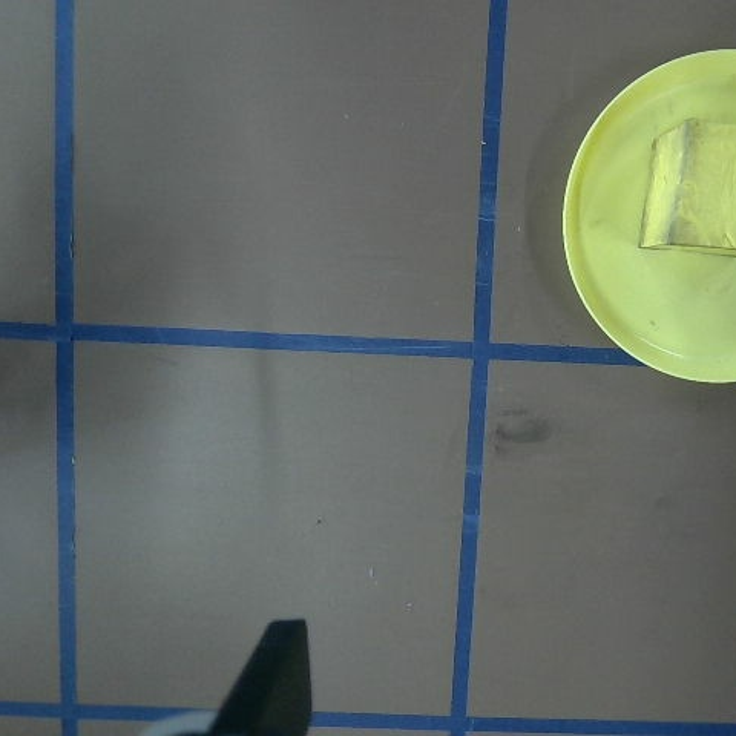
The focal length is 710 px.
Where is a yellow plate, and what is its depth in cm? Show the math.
Pixel: (703, 318)
Opposite edges: (723, 51), (723, 381)
Size in the image = 381 - 51 = 330 px
Physical size: about 18.5 cm
Depth = focal length * physical size / size in the image = 710 * 18.5 / 330 = 39.8 cm
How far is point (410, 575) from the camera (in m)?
0.438
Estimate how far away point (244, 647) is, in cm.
44.0
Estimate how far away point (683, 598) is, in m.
0.447
